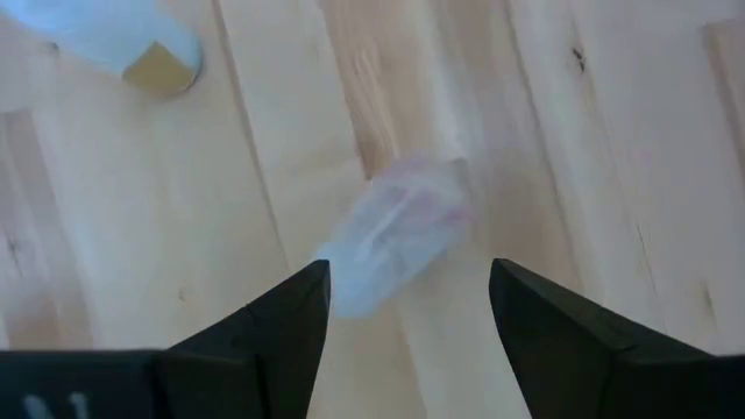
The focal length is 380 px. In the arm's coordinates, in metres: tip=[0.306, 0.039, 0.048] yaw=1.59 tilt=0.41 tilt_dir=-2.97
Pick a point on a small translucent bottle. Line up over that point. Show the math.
Small translucent bottle: pixel (396, 234)
Where the gripper would land: (408, 263)
Gap right in the picture ≈ -0.006 m
Gap up in the picture ≈ 0.012 m
Picture right, in the arm's axes = (cos(yaw), sin(yaw)) = (cos(1.59), sin(1.59)) = (-0.019, 1.000)
Picture up, in the arm's axes = (-sin(yaw), cos(yaw)) = (-1.000, -0.019)
Move = gap right × picture right + gap up × picture up = -0.006 × (-0.019, 1.000) + 0.012 × (-1.000, -0.019) = (-0.012, -0.006) m
Goal = tip + move = (0.306, 0.039) + (-0.012, -0.006) = (0.294, 0.033) m
Distance to move = √((-0.012)² + (-0.006)²) = 0.013 m
Lined up before moving (within 0.02 m)? 0.013 < 0.02, so yes
